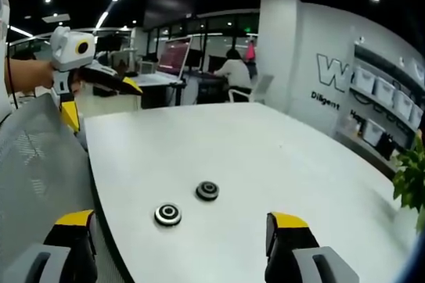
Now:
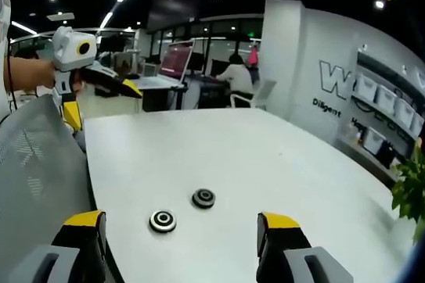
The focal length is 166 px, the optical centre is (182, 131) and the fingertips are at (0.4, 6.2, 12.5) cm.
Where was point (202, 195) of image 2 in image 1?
[206, 188]
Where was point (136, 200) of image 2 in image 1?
[140, 195]
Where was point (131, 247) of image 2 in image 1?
[136, 241]
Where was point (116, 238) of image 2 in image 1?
[120, 234]
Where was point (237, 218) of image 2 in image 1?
[241, 211]
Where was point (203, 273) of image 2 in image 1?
[209, 266]
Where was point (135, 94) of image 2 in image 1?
[136, 92]
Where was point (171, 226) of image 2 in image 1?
[177, 219]
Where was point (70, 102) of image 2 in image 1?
[68, 102]
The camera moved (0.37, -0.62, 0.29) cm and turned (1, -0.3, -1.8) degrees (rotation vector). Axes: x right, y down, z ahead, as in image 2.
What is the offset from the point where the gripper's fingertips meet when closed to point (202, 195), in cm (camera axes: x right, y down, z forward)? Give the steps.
Match in image 1: (206, 188)
Lens distortion: small
With the camera's turn undone = (206, 188) rotated by (-1, 0.3, 1.8) degrees = (205, 192)
Shift in x = 205 − 202 = 3 px, too small to triangulate
Estimated depth ≈ 28.9 cm
Right of the camera ≈ 3.7 cm
Down from the camera ≈ 11.9 cm
Offset = (right, down, depth) − fingertips = (3.7, 11.9, 28.9) − (0.4, 6.2, 12.5) = (3.3, 5.7, 16.4) cm
Between the fingers? no
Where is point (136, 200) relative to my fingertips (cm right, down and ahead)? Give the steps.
Match in image 1: (140, 195)
Lens distortion: small
With the camera's turn undone = (140, 195) rotated by (-1, 0.3, 1.8) degrees = (139, 197)
Shift in x = 139 − 136 = 3 px, too small to triangulate
Estimated depth ≈ 27.8 cm
Right of the camera ≈ -8.4 cm
Down from the camera ≈ 12.7 cm
Offset = (right, down, depth) − fingertips = (-8.4, 12.7, 27.8) − (0.4, 6.2, 12.5) = (-8.8, 6.5, 15.3) cm
Between the fingers? no
